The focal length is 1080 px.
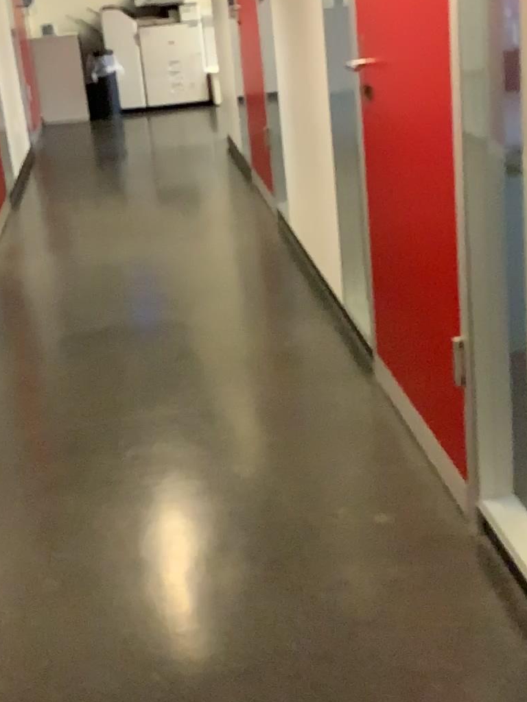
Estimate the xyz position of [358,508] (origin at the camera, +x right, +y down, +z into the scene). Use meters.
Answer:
(0.25, 0.41, 2.85)

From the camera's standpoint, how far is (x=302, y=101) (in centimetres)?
443

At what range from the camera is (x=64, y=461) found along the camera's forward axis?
3.25 m

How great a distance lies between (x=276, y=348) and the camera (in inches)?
155

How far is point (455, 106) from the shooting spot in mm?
2450

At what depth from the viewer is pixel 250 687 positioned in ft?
7.34

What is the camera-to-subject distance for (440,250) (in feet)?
8.83

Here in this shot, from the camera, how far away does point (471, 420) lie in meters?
2.73

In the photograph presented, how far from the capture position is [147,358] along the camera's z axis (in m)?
3.95

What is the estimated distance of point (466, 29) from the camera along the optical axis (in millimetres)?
2323

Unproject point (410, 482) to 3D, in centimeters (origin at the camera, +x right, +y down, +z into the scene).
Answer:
(39, 35, 296)

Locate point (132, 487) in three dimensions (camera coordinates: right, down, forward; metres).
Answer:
(-0.37, 0.38, 3.06)

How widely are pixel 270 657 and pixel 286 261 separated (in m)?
2.84
